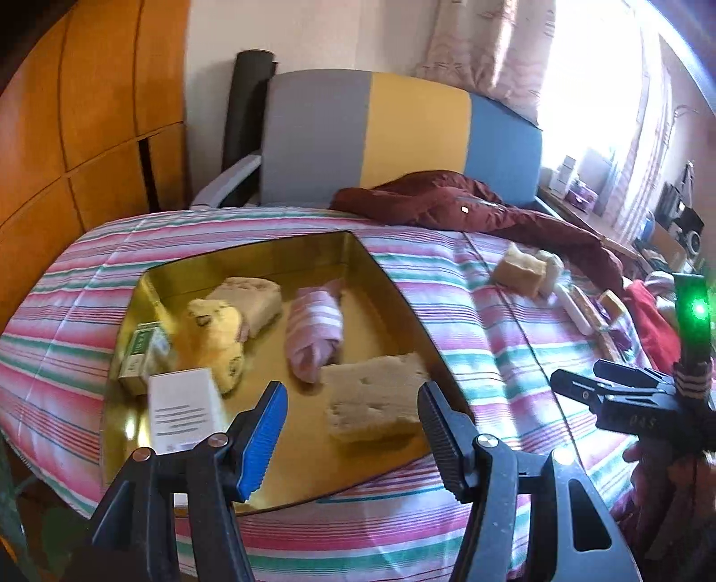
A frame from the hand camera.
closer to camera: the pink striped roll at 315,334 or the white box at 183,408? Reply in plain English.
Looking at the pink striped roll at 315,334 and the white box at 183,408, the camera sits closer to the white box.
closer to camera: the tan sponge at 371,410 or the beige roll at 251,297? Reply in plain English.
Looking at the tan sponge at 371,410 and the beige roll at 251,297, the camera sits closer to the tan sponge.
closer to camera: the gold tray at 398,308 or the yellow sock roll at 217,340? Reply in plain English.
Looking at the gold tray at 398,308 and the yellow sock roll at 217,340, the camera sits closer to the yellow sock roll.
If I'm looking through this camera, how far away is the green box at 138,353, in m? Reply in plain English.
The green box at 138,353 is at a depth of 0.198 meters.
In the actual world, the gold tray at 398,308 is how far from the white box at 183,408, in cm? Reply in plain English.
Going straight from the gold tray at 398,308 to the white box at 183,408 covers 20.4 centimeters.
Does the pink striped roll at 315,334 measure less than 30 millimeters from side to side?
no
